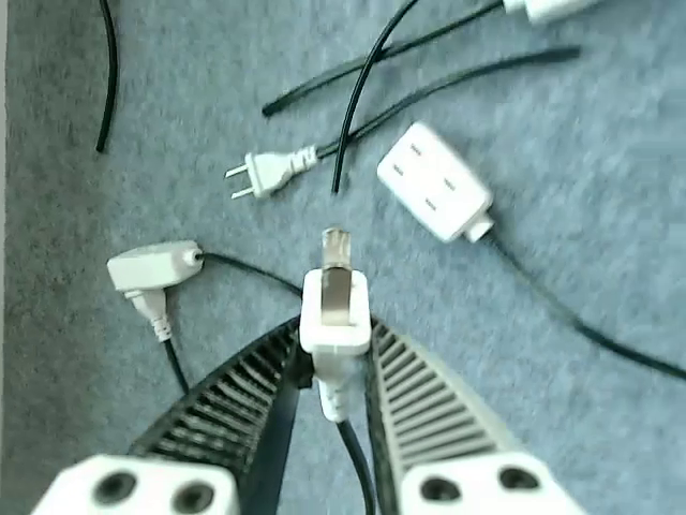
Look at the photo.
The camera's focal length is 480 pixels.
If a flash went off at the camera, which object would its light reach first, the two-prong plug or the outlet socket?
The two-prong plug
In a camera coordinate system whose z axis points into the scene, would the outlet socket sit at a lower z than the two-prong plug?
No
